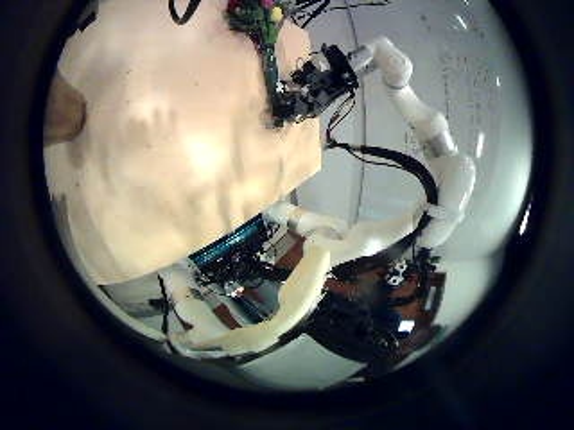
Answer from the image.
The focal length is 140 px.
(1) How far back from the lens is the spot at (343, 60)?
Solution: 29.0 cm.
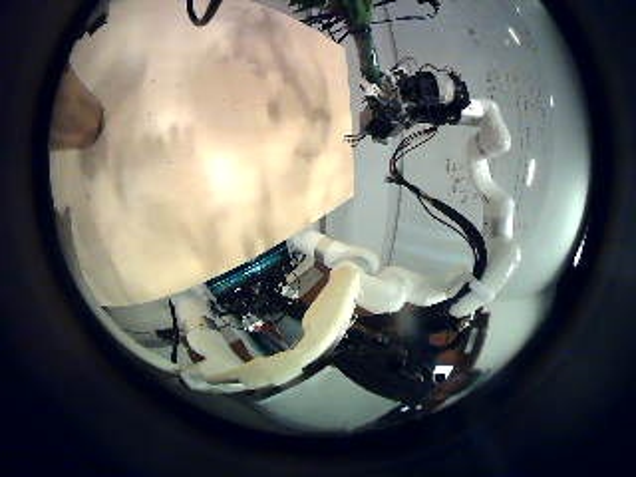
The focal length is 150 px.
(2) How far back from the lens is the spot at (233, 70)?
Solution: 29.8 cm.
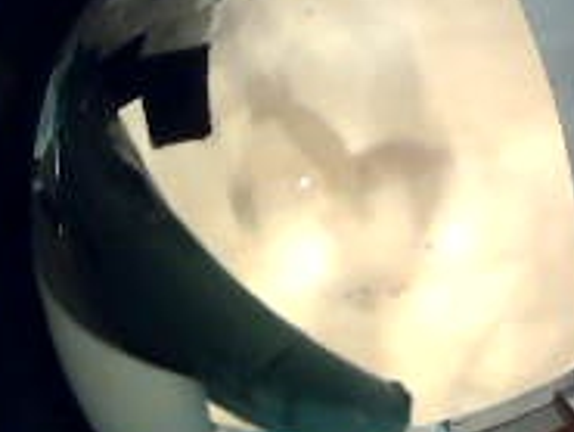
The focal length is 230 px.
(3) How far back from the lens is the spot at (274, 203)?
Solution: 31.6 cm.
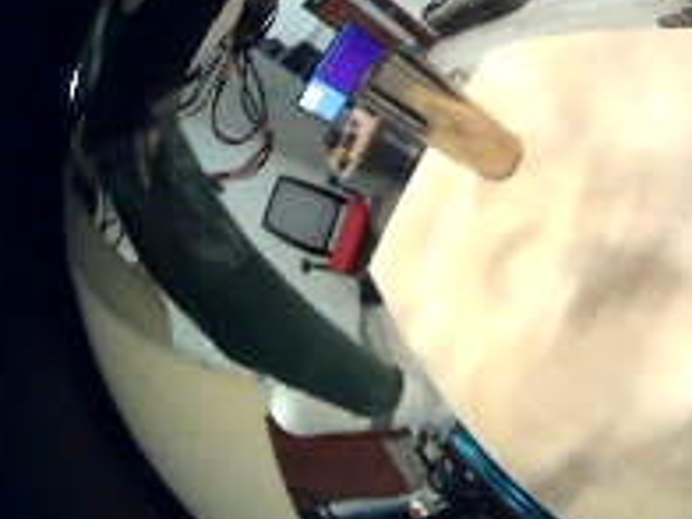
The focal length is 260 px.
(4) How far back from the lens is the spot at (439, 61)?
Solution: 264.6 cm.
